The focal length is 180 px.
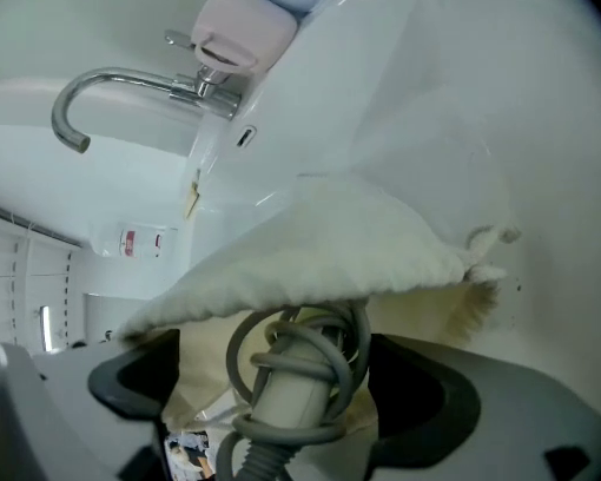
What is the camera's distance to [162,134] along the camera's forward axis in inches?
14.38

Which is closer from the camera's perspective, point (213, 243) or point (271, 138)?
point (271, 138)

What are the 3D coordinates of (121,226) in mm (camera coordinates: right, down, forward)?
(-1245, -119, 884)

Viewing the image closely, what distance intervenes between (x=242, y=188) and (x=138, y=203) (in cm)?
74.6

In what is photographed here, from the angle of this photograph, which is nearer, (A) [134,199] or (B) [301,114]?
(B) [301,114]

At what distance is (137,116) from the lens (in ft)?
1.031

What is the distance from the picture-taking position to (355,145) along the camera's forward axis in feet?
0.730

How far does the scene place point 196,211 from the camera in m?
0.441

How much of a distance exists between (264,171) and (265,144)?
0.063 m

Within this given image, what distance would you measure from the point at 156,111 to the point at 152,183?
10.91 inches

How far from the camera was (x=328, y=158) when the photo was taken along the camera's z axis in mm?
261

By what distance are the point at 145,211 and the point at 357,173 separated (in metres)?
1.092

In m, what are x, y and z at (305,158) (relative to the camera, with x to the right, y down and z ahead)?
(0.011, -0.131, 0.275)

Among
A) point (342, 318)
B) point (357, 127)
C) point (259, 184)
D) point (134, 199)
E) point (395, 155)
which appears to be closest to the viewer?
point (342, 318)

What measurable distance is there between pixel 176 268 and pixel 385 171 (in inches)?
24.45

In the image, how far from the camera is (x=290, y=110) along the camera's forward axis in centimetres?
20.2

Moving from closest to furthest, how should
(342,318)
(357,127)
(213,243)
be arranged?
(342,318), (357,127), (213,243)

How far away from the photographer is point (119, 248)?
0.878m

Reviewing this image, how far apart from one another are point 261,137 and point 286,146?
42mm

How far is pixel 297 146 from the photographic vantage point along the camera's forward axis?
25.7cm

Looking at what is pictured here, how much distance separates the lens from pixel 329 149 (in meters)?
0.253

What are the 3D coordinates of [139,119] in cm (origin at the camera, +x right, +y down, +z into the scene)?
(-42.6, -35.0, 32.0)

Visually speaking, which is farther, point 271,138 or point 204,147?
point 204,147
